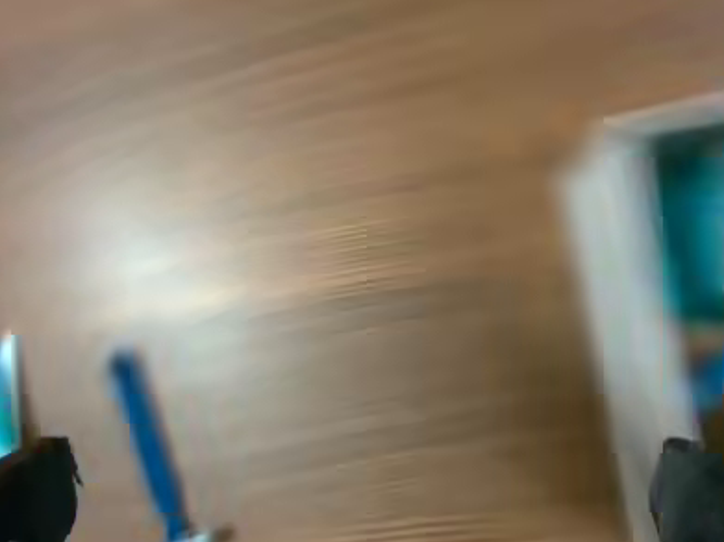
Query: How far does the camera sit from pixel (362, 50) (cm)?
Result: It's roughly 33.2 centimetres from the lens.
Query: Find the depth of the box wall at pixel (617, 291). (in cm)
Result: The camera is 30.2 centimetres from the box wall at pixel (617, 291).
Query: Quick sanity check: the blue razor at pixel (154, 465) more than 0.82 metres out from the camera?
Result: Nope.
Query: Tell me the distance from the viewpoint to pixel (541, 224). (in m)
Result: It's roughly 0.311 metres from the lens.
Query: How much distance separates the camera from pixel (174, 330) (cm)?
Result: The camera is 33.5 centimetres from pixel (174, 330).
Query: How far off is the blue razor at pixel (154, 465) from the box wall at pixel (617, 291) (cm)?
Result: Estimated: 26.2 centimetres.
